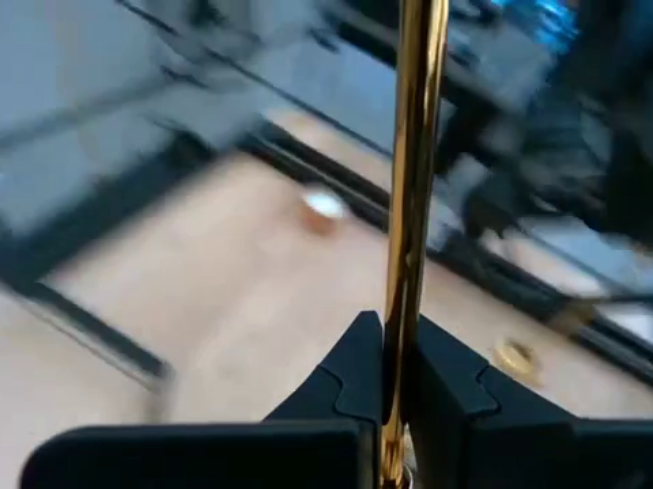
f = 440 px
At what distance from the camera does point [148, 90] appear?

Roughly 216.2 centimeters

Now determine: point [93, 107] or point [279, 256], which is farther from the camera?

Point [93, 107]

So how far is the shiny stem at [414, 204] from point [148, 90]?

Roughly 238.1 centimeters

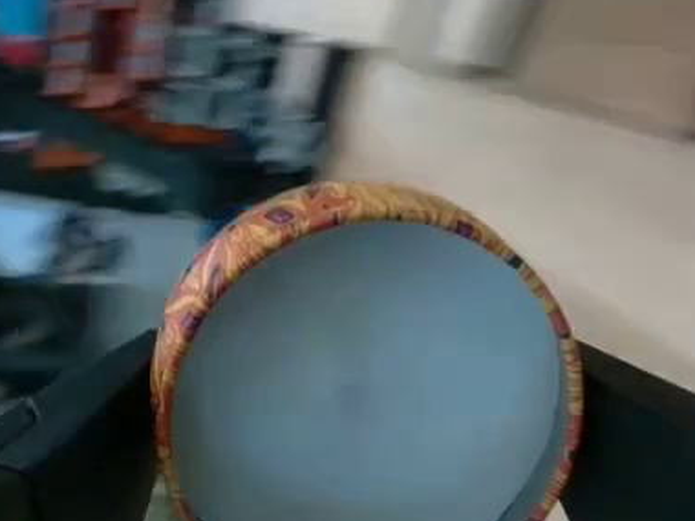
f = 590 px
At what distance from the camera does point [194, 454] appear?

Roughly 8.2 centimeters

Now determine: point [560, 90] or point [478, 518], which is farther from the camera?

Point [560, 90]

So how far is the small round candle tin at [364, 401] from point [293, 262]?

Roughly 2.3 centimeters

